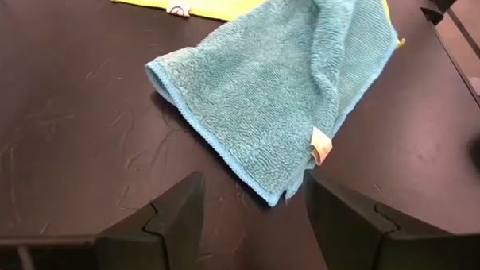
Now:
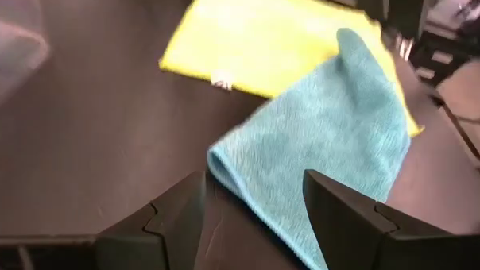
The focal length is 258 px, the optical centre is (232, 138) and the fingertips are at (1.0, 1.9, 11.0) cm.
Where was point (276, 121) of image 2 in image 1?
[228, 39]
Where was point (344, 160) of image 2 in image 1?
[300, 78]
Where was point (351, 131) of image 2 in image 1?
[309, 49]
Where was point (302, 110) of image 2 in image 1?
[259, 30]
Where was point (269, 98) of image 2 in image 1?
[228, 22]
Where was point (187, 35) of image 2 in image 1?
out of view
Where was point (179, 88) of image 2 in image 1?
[135, 18]
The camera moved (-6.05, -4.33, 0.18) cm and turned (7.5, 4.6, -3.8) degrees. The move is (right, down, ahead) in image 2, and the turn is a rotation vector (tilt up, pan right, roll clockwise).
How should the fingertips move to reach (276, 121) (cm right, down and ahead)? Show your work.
Match in image 1: (228, 39)
Lens distortion: small
Corrected for the turn = (228, 39) rotated by (-7.5, -4.6, 3.8) degrees = (213, 75)
Disparity in x = 213 - 276 = -63 px
Pixels from centre = 213 - 232 = -19 px
Depth = (focal length · move right - pixels from centre · move ahead) / disparity = (258 · (-6.05) - (-19) · 0.18) / (-63) = (-1560.9 - (-3.42)) / (-63) = -1557.48 / (-63) = 24.7 cm
Right of the camera = (x - centre x) · depth / focal length = (276 - 232) · 24.7 / 258 = 4.2 cm
Down from the camera = (y - centre y) · depth / focal length = (121 - 138) · 24.7 / 258 = -1.6 cm
From the fingertips = (right, down, depth) - fingertips = (4.2, -1.6, 24.7) - (1.0, 1.9, 11.0) = (3.2, -3.5, 13.7) cm
Between the fingers? no
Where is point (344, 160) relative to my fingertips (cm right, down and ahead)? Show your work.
Match in image 1: (300, 78)
Lens distortion: small
Corrected for the turn = (300, 78) rotated by (-7.5, -4.6, 3.8) degrees = (280, 117)
Disparity in x = 280 - 344 = -64 px
Pixels from centre = 280 - 232 = 48 px
Depth = (focal length · move right - pixels from centre · move ahead) / disparity = (258 · (-6.05) - 48 · 0.18) / (-64) = (-1560.9 - 8.64) / (-64) = -1569.54 / (-64) = 24.5 cm
Right of the camera = (x - centre x) · depth / focal length = (344 - 232) · 24.5 / 258 = 10.6 cm
Down from the camera = (y - centre y) · depth / focal length = (160 - 138) · 24.5 / 258 = 2.1 cm
From the fingertips = (right, down, depth) - fingertips = (10.6, 2.1, 24.5) - (1.0, 1.9, 11.0) = (9.6, 0.2, 13.5) cm
Between the fingers? no
